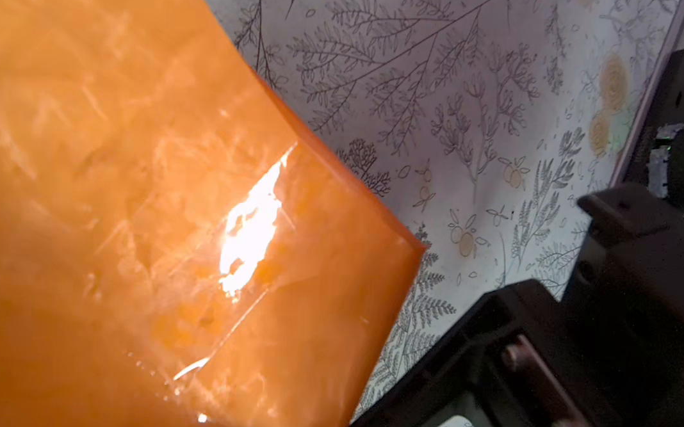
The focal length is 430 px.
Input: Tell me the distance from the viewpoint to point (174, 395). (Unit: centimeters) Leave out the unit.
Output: 7.5
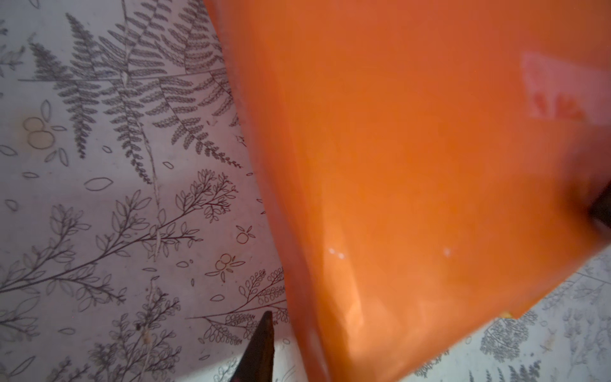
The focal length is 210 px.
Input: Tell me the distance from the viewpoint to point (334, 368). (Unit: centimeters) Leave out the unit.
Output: 6.4
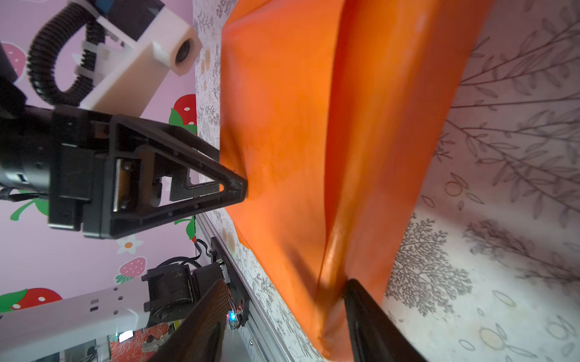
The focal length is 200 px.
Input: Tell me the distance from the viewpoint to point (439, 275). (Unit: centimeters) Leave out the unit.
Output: 11.9
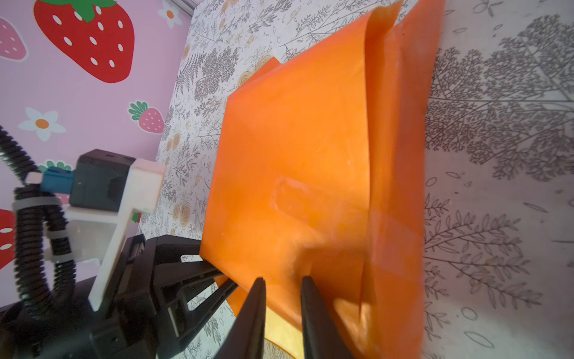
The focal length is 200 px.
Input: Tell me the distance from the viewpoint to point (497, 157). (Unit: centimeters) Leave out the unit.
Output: 11.9
